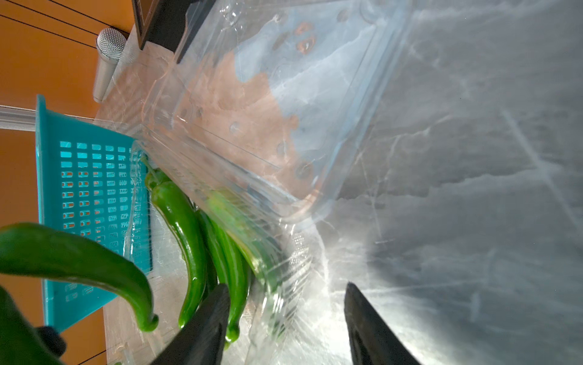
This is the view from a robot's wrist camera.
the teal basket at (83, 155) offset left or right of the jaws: 24.6 centimetres to the left
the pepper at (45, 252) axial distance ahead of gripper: 0.9 centimetres
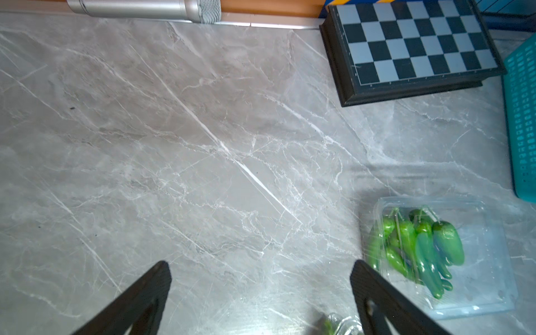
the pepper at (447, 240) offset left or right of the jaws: 23.4 centimetres to the right
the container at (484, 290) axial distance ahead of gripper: 12.1 centimetres
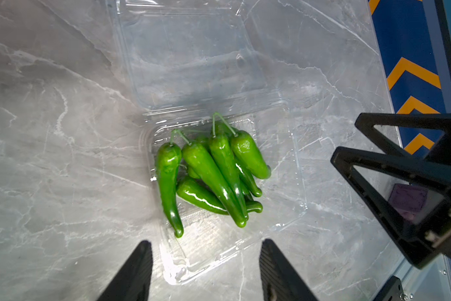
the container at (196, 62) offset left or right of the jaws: 1.4 centimetres to the left
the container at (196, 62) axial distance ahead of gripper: 20.4 centimetres
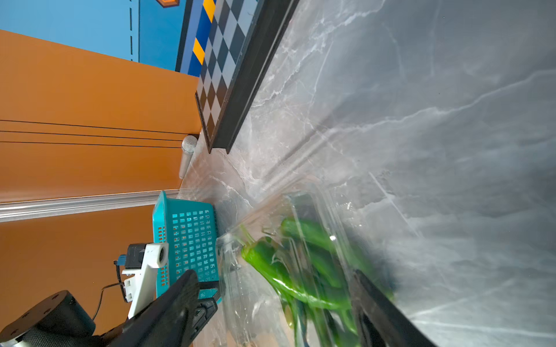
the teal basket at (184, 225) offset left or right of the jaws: 18.1 centimetres to the left
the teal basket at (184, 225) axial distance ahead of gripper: 24.3 centimetres
